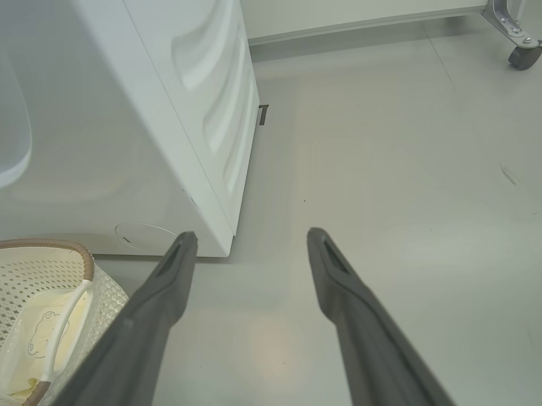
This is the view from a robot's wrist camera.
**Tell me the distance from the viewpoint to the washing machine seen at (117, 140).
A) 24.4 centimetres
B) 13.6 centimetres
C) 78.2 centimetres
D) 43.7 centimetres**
A

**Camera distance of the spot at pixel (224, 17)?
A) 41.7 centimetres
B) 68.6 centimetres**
A

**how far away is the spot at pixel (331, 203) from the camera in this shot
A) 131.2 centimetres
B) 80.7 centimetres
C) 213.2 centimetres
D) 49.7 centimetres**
D

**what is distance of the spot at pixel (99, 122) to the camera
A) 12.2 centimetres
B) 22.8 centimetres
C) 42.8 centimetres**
B

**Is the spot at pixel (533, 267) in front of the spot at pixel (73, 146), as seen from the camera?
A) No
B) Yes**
A

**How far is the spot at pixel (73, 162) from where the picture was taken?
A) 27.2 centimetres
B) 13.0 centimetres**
A

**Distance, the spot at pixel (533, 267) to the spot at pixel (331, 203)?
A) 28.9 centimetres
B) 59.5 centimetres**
A

